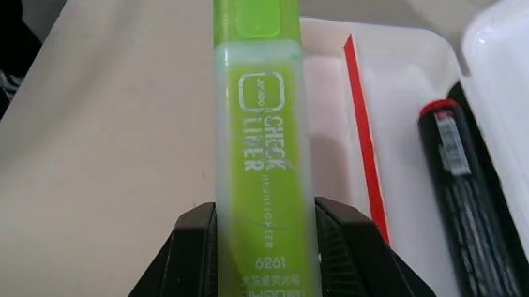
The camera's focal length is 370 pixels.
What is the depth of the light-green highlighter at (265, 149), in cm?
9.4
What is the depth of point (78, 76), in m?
0.18
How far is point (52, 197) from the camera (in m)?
0.15
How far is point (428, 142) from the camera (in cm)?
15.2
